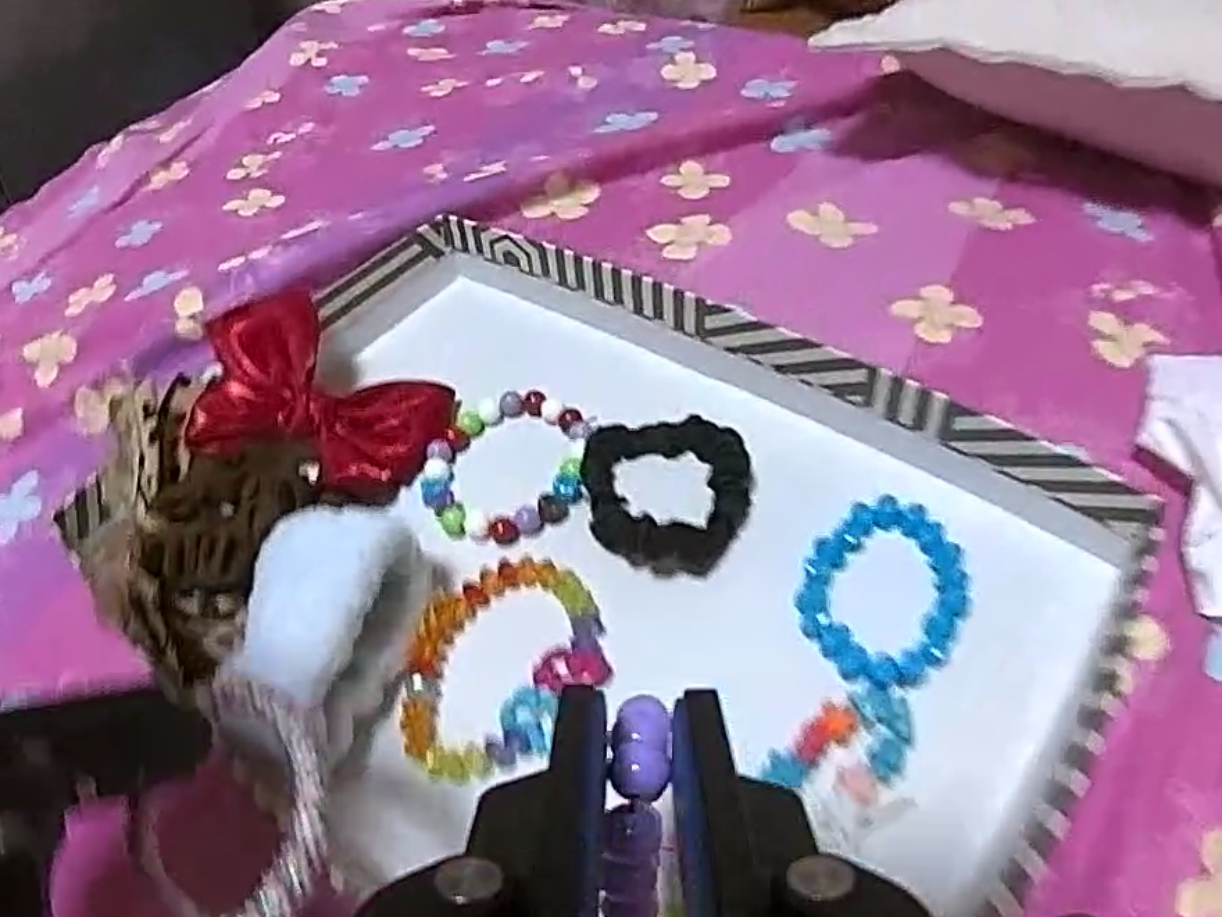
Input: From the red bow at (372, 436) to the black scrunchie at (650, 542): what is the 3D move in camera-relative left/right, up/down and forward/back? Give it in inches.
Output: 4 in right, then 1 in down, then 1 in back.
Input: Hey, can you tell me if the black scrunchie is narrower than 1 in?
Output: No.
